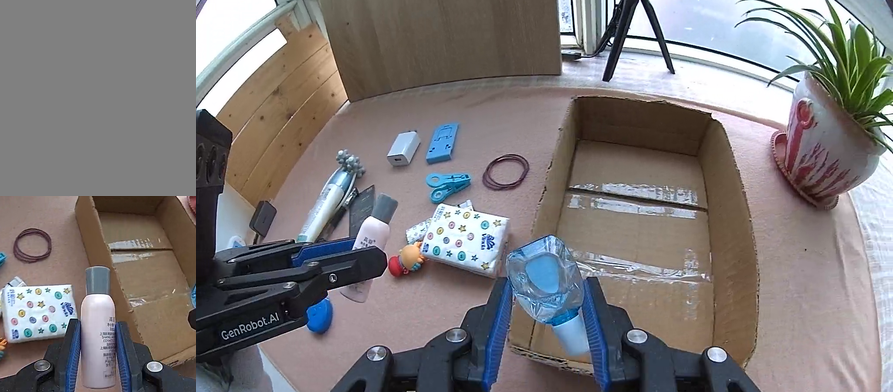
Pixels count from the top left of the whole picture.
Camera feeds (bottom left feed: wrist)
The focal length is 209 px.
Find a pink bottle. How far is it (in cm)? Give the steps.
Position in the image: (97, 338)
Edges: (81, 327), (114, 327)
Size in the image = 114 − 81 = 33 px
Physical size ≈ 1.8 cm
Depth = focal length × physical size / size in the image = 209 × 1.8 / 33 = 11.4 cm
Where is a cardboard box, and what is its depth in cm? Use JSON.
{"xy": [86, 229], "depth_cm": 27.3}
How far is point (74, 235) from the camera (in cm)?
29.3
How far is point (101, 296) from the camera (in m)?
0.118
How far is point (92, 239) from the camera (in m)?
0.255
